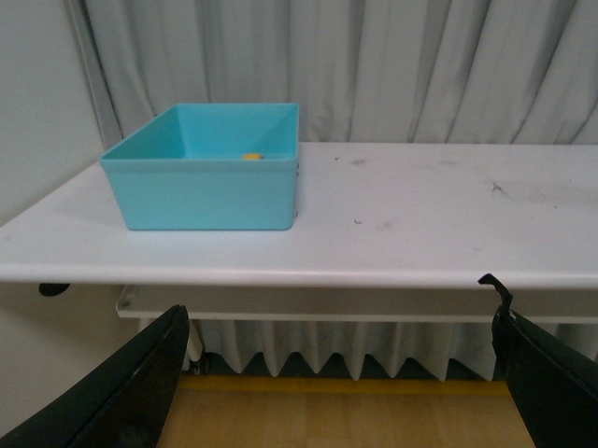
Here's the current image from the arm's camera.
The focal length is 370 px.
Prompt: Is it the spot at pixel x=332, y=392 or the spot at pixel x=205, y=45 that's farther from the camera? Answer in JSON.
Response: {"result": "spot at pixel x=332, y=392"}

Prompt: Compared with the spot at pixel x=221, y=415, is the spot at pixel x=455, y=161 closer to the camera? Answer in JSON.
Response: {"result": true}

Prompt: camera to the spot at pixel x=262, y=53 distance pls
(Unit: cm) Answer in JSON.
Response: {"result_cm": 69.1}

